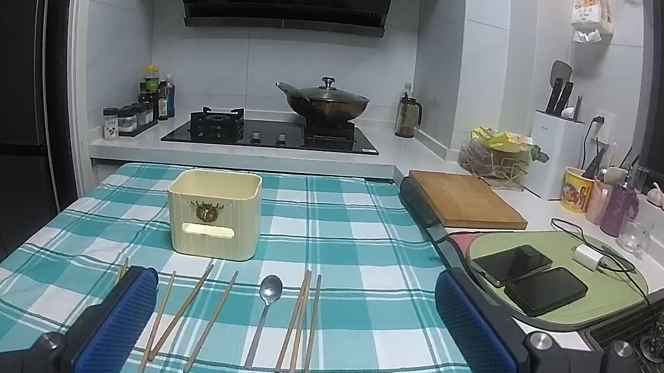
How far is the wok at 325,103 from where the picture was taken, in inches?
Maybe 45.2 in.

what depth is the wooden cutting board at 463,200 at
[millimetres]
714 mm or so.

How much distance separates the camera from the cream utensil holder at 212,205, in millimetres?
Looks like 556 mm.

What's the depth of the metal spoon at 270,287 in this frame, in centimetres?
Somewhere near 50.1 cm.

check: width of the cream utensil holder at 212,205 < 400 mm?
Yep

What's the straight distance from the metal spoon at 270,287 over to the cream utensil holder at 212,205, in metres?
Around 0.168 m.

